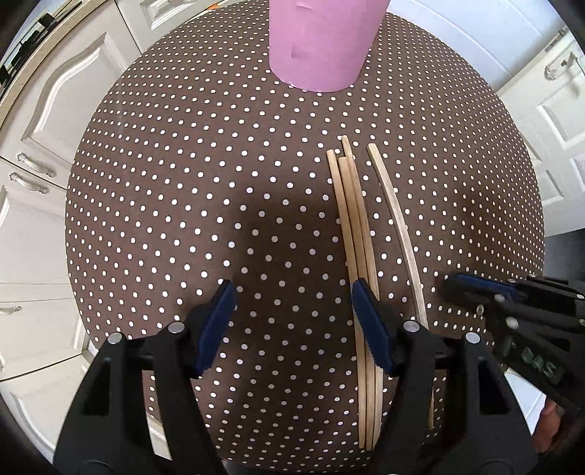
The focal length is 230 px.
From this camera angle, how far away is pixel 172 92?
0.147m

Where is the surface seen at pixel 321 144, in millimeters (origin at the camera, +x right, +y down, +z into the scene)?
(19, -55, 144)

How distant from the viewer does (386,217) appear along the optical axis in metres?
0.137

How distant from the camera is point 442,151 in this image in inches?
5.89

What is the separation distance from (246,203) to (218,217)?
0.063ft

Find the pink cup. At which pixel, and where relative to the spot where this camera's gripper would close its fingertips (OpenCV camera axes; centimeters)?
[318, 44], offset (1.6, -15.2, -2.2)

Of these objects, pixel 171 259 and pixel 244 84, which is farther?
pixel 244 84

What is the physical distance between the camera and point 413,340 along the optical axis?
6.5cm

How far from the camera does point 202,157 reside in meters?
0.138

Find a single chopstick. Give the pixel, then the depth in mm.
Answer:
[402,228], 135 mm

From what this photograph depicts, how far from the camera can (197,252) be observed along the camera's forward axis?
127mm

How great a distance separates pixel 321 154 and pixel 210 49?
0.535 feet

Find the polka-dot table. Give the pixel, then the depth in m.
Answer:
(164, 175), 0.134 m

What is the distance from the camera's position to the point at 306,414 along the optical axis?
11.1cm

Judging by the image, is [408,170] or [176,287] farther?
[408,170]

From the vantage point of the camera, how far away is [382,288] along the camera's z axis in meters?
0.129

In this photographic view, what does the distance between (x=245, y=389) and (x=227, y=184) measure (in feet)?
0.435

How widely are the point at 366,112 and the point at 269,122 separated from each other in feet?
0.245

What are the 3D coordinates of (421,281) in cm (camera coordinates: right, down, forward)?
(8.5, 3.6, 13.0)

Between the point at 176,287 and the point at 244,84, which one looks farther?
the point at 244,84
